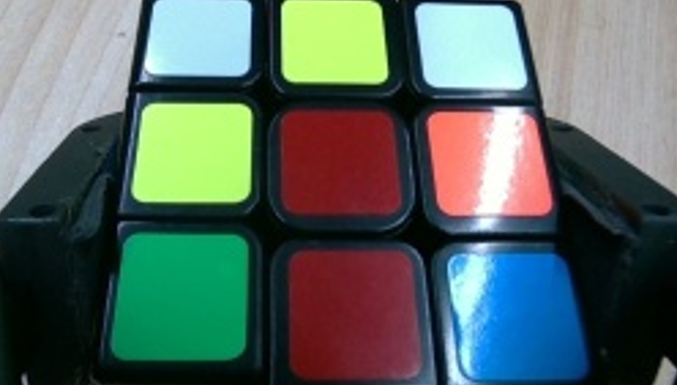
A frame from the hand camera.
- Report the point-to-point distance between point (x=312, y=348) and point (x=607, y=290). Give it in cm. Reply in plain English.
- It's about 4.0 cm.
- Any idea how far point (x=162, y=353) is from point (x=432, y=53), in cm? Reply in plain English.
- Roughly 5.8 cm in a straight line.
- point (x=312, y=348) further from lens than point (x=574, y=170)
- no
- how far away is point (x=307, y=222) from the camera in this shot
Give it in cm. Reply in plain English.
- Approximately 7.6 cm.
- camera to point (x=432, y=53) distance pls
Give it in cm. Reply in plain English.
- Point (x=432, y=53) sits about 9.1 cm away.
- Camera distance of point (x=91, y=258), in cm? Reply in plain English.
- Approximately 7.6 cm.
